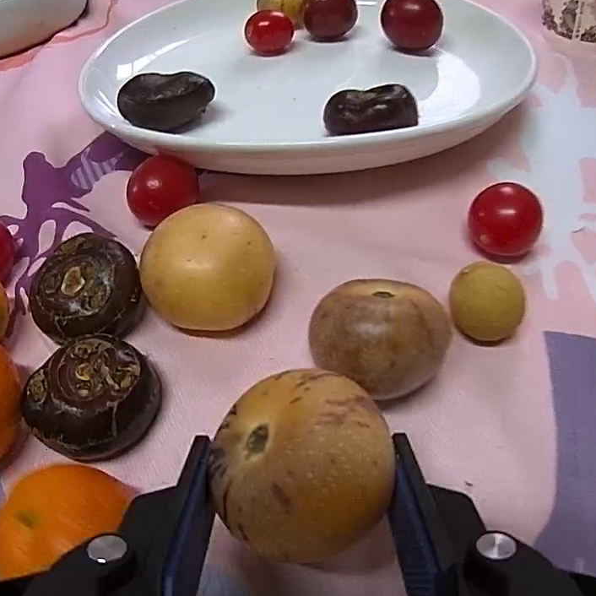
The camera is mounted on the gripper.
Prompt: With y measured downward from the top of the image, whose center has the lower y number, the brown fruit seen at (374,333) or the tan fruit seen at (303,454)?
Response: The brown fruit

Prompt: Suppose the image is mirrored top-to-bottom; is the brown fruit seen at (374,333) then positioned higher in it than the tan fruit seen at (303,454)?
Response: No

